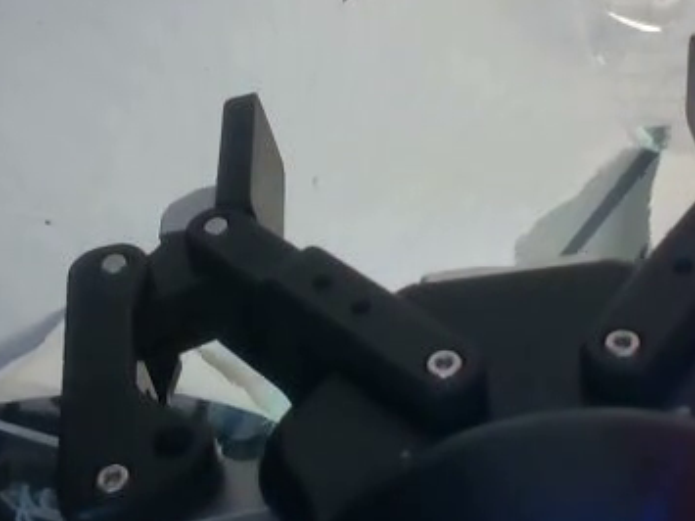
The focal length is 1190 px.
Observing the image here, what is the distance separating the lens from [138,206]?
0.56 metres

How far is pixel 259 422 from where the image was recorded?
2.236 feet

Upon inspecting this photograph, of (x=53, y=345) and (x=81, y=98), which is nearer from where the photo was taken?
(x=81, y=98)

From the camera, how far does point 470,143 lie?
51.6cm

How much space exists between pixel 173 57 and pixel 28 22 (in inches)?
2.18

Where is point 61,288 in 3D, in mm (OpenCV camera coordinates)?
(-150, 15, 625)

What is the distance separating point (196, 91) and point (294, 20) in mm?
58

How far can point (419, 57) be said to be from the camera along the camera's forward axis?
0.46m

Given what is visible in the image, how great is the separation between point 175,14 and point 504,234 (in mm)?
216

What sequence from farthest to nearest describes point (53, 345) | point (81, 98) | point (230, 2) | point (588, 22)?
point (53, 345)
point (81, 98)
point (230, 2)
point (588, 22)

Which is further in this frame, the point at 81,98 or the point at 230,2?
the point at 81,98

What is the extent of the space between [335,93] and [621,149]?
13.2cm

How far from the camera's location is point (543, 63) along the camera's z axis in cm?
47.0

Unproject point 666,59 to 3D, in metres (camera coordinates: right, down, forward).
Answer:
(0.098, -0.062, 0.368)

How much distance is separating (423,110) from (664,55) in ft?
0.47

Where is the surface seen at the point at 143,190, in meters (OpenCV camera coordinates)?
(-0.093, -0.032, 0.543)

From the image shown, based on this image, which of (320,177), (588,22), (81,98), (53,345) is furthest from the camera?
(53,345)

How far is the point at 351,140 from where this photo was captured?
1.678 feet

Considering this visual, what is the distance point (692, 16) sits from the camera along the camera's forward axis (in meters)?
0.35

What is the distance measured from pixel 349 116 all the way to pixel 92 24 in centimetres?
11.3

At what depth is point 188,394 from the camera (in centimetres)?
67.7

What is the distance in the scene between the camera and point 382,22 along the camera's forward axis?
0.45 m

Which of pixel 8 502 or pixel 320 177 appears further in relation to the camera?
pixel 8 502
